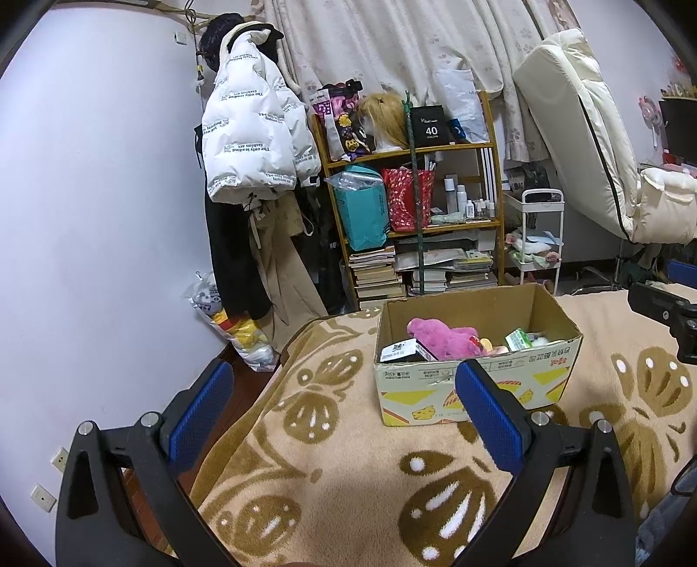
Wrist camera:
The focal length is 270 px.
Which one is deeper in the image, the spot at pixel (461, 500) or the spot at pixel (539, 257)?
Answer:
the spot at pixel (539, 257)
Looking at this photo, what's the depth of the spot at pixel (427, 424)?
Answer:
29 centimetres
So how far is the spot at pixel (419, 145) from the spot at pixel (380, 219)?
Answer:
33 centimetres
